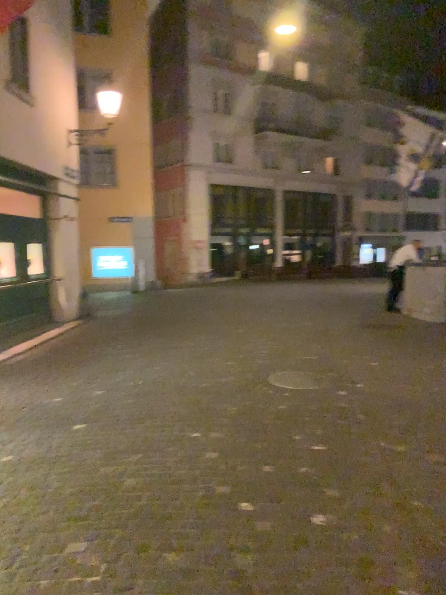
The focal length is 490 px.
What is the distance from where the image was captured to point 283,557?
8.09 ft

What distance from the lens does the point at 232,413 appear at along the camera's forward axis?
14.7ft

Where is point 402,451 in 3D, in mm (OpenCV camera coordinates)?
(1359, 1208, 3732)

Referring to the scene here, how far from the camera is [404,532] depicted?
2.70m

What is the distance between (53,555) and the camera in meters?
2.50

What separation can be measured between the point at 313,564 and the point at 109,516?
1.18 m

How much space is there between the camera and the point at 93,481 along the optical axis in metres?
3.30

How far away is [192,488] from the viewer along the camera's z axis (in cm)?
315

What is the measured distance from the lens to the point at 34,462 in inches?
144

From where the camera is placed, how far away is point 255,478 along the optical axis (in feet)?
10.7

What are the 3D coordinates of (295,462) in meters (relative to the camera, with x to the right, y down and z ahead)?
(0.52, 1.22, 3.53)

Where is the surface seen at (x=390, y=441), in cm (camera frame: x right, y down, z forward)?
(133, 119, 390)

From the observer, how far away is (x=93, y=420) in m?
4.43

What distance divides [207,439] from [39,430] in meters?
1.52
